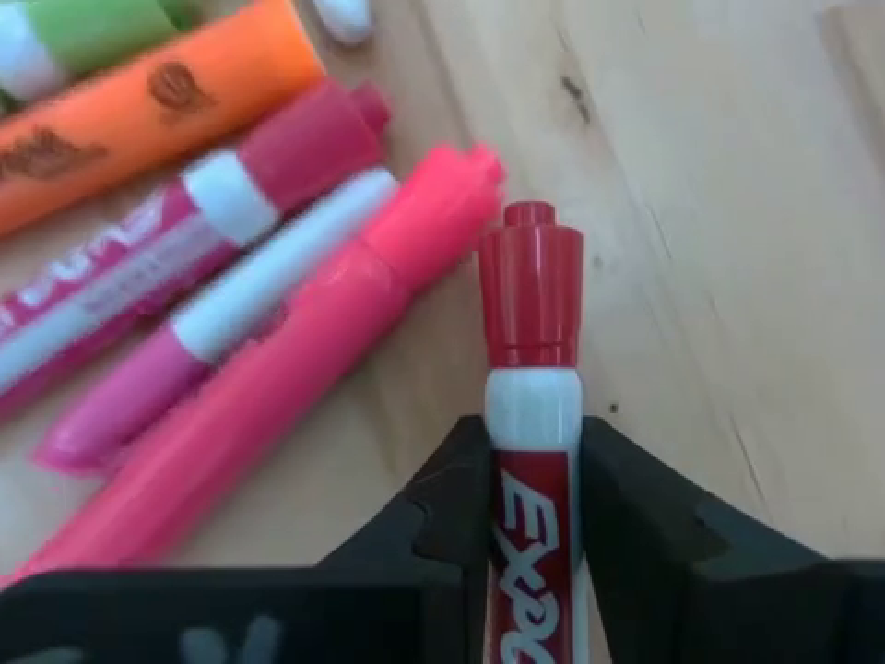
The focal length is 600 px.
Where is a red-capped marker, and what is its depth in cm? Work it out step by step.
Position in the image: (531, 255)
Endpoints: (489, 433), (580, 432)
Span in pixels = √((580 - 489)² + (433 - 432)²) = 91 px
Physical span ≈ 1.4 cm
Distance from the camera = focal length × physical span / span in pixels = 600 × 1.4 / 91 = 9.2 cm
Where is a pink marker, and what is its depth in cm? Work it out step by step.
Position in the image: (113, 283)
Endpoints: (95, 237), (146, 313)
Span in pixels = √((146 - 95)² + (313 - 237)²) = 92 px
Physical span ≈ 1.6 cm
Distance from the camera = focal length × physical span / span in pixels = 600 × 1.6 / 92 = 10.4 cm
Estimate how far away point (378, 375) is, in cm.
12.3
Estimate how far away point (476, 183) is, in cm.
10.8
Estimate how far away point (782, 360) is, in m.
0.121
